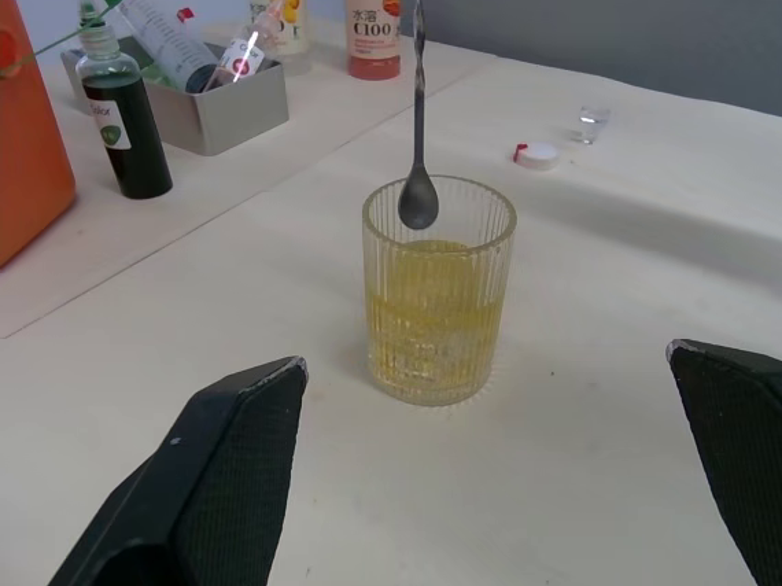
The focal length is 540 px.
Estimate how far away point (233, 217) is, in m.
0.402
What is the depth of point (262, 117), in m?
0.500
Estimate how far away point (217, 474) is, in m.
0.065
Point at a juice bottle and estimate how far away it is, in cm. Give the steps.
Pixel: (373, 7)
Edge pixels: (347, 33), (398, 33)
Size in pixels = 398 - 347 = 51 px
Actual size: about 5.6 cm
Distance = focal length * actual size / size in pixels = 540 * 5.6 / 51 = 59.3 cm
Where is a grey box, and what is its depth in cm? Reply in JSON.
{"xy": [206, 124], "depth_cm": 45.1}
